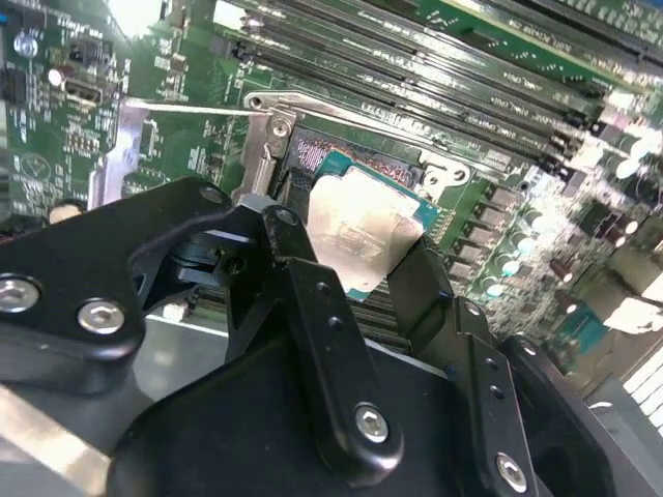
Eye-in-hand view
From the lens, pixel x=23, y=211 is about 190 millimeters away.
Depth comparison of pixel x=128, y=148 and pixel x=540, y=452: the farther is pixel x=128, y=148.
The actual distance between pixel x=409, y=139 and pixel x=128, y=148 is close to 109 millimeters.
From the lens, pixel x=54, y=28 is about 152 millimeters away.
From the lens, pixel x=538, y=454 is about 95 millimeters away.
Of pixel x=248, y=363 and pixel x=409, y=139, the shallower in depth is pixel x=248, y=363.
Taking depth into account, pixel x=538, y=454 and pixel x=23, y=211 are 224 millimeters apart.
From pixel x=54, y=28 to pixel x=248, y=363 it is 159 millimeters.
